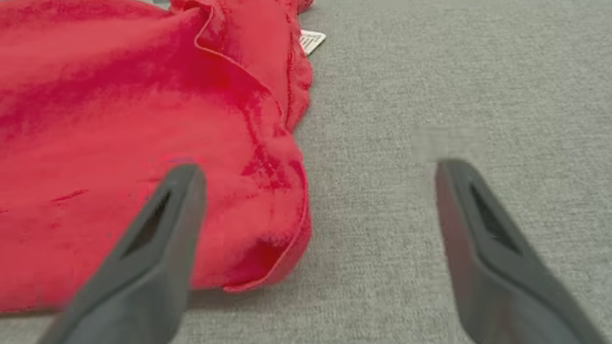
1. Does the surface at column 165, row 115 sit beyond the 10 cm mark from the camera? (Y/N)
Y
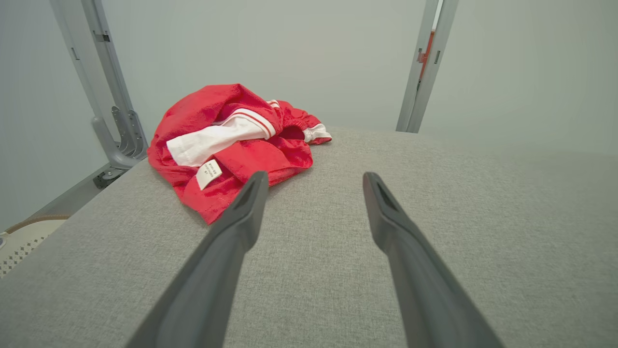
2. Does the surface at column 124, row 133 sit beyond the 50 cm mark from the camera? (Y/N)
Y
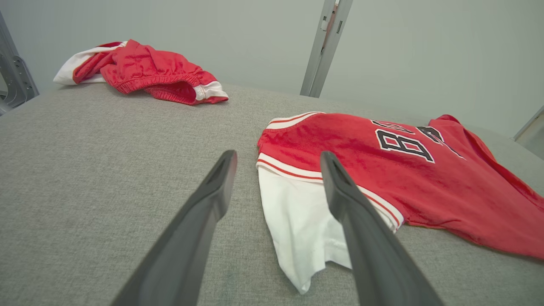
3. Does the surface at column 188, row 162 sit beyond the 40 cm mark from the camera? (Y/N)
N
